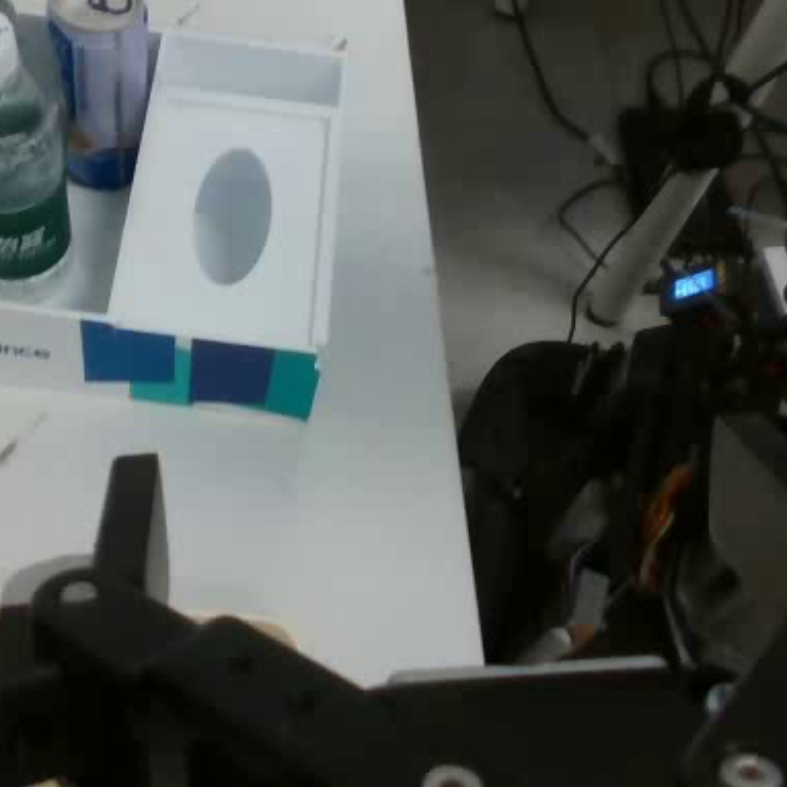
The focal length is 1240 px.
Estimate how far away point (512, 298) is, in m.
1.423
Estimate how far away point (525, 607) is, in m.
1.013
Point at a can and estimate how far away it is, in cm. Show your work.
Position in the image: (97, 5)
Edge pixels: (61, 77), (148, 71)
Size in pixels = √((148 - 61)² + (77 - 71)²) = 87 px
Physical size ≈ 4.5 cm
Depth = focal length · physical size / size in pixels = 1240 · 4.5 / 87 = 64.1 cm
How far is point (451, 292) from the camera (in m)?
1.420
